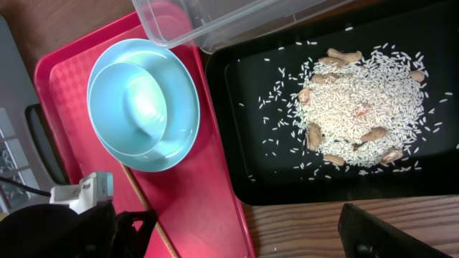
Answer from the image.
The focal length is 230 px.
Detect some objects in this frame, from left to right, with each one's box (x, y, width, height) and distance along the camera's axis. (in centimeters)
- red tray: [34, 12, 221, 246]; 34.9 cm
- light blue bowl: [87, 62, 80, 94]; 34.5 cm
- light blue bowl: [88, 39, 112, 133]; 29.1 cm
- clear plastic container: [133, 0, 221, 52]; 18.7 cm
- black tray: [206, 1, 253, 204]; 30.7 cm
- white rice: [295, 49, 129, 118]; 24.4 cm
- peanut: [298, 89, 13, 16]; 26.9 cm
- peanut: [306, 123, 16, 27]; 27.2 cm
- peanut: [311, 73, 28, 11]; 26.0 cm
- peanut: [318, 57, 27, 11]; 25.1 cm
- peanut: [323, 154, 22, 12]; 27.4 cm
- peanut: [327, 48, 35, 16]; 24.7 cm
- peanut: [361, 127, 26, 15]; 25.2 cm
- peanut: [381, 148, 22, 15]; 25.3 cm
- peanut: [410, 71, 15, 11]; 23.3 cm

